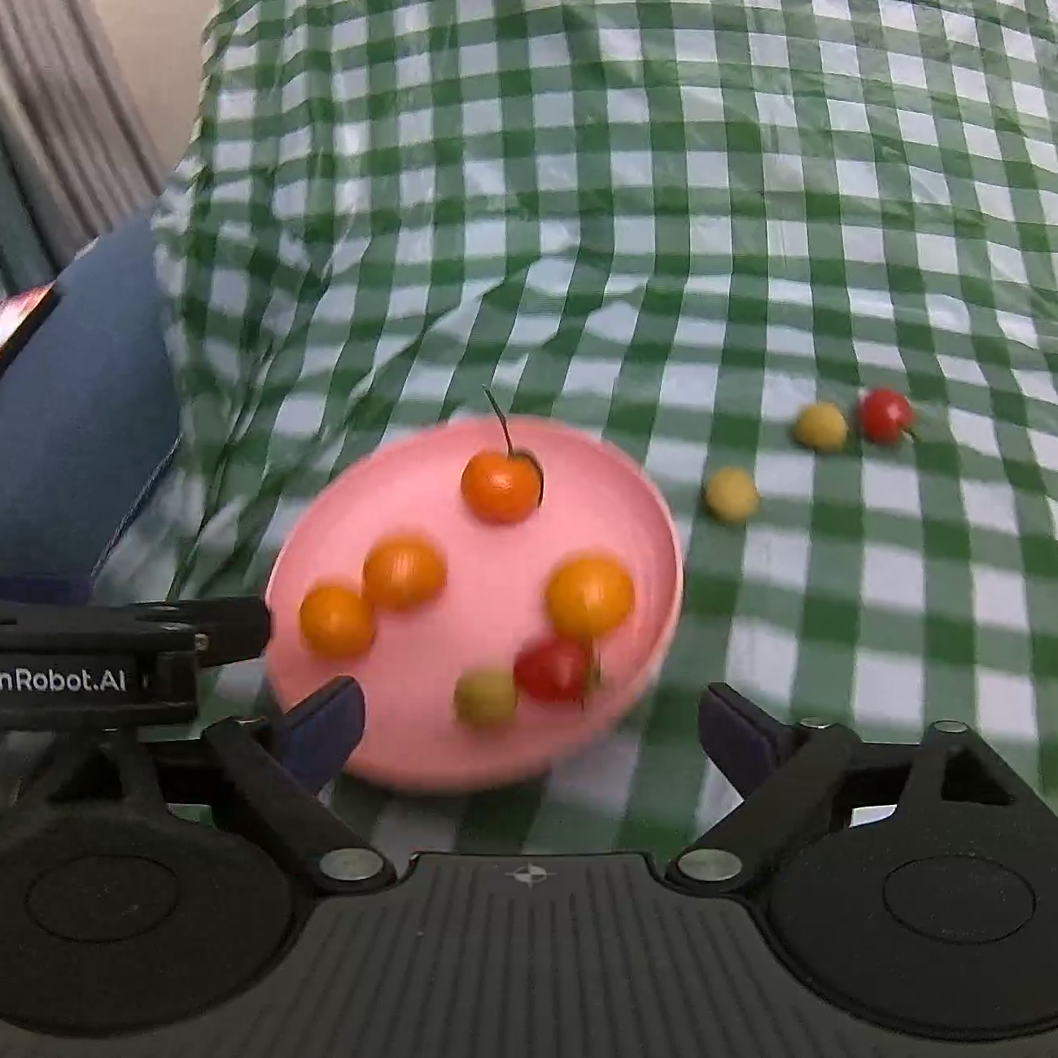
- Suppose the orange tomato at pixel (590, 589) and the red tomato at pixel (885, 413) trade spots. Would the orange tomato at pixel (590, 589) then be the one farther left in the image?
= no
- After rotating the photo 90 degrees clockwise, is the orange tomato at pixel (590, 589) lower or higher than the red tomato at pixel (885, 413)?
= higher
